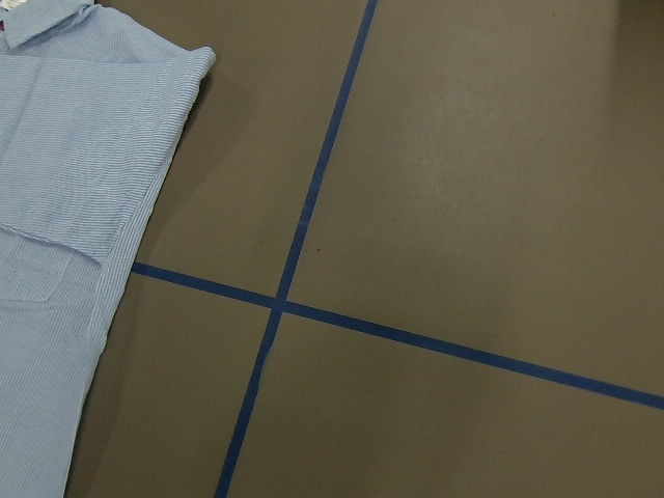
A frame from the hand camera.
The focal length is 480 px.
Prompt: From this vantage point, how far off is point (86, 457) (centimeters)? A rough figure will do. Answer in JSON.
Response: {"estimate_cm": 39}

Prompt: Camera distance of point (167, 363) (centimeters)? A rough figure will do. Answer in JSON.
Response: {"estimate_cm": 41}

Prompt: Quick one: depth of point (602, 198) (centimeters)? A rough figure will do. Answer in JSON.
Response: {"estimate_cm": 44}

